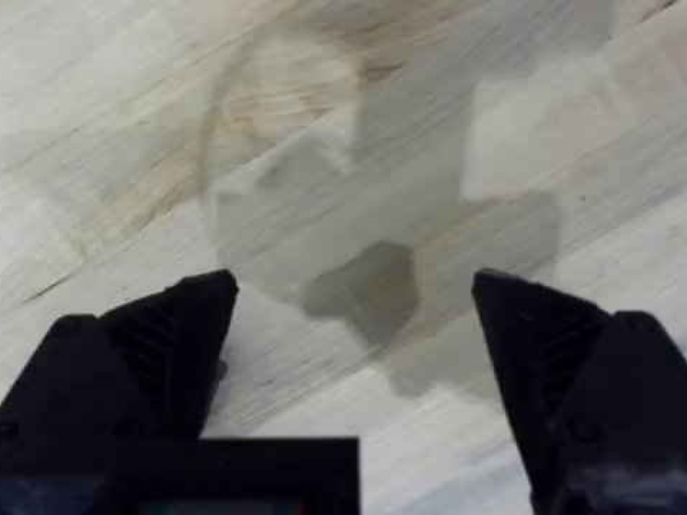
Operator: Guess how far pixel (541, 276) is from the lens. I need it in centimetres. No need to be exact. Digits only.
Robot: 30
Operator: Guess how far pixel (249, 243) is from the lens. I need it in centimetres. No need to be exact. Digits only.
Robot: 30
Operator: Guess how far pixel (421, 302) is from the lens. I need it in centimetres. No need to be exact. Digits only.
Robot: 30
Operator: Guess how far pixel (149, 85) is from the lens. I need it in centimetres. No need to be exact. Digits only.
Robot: 28
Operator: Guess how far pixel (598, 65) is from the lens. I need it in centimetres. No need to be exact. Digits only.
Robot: 27
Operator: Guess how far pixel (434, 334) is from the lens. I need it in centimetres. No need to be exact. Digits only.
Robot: 30
